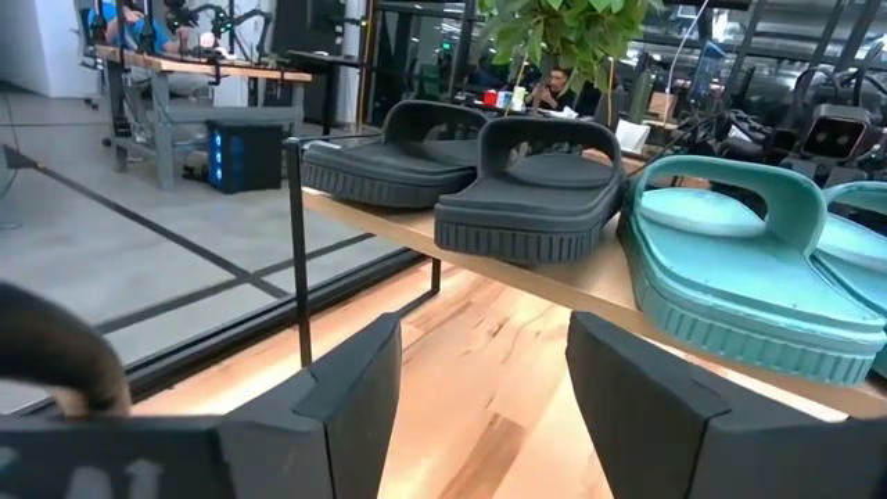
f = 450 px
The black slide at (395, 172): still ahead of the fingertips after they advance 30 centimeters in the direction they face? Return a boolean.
False

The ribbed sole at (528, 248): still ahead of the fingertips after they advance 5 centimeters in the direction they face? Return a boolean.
True

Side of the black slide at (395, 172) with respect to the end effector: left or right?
Left, I think.

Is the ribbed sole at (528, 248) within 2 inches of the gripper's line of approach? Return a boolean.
True

